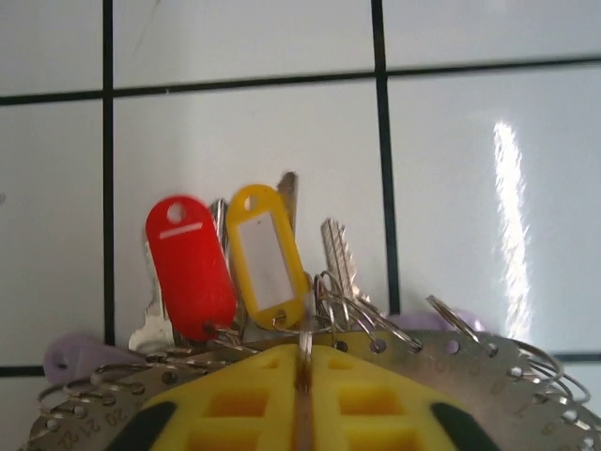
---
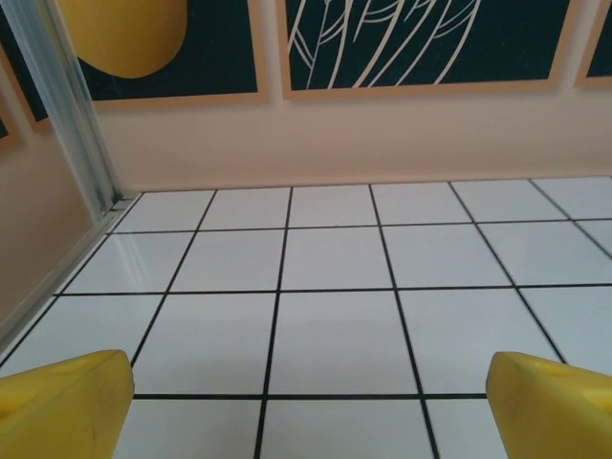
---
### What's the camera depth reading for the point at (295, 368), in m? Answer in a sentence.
The distance from the camera to the point at (295, 368) comes out to 0.261 metres.

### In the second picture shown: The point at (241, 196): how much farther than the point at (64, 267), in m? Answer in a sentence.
The range offset of the point at (241, 196) beyond the point at (64, 267) is 0.099 metres.

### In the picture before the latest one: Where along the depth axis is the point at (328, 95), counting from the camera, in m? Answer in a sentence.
The distance between the lens and the point at (328, 95) is 0.132 metres.

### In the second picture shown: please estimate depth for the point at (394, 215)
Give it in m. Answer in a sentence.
The point at (394, 215) has a depth from the camera of 0.421 metres.

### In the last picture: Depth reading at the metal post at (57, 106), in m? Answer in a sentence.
The metal post at (57, 106) has a depth from the camera of 0.447 metres.

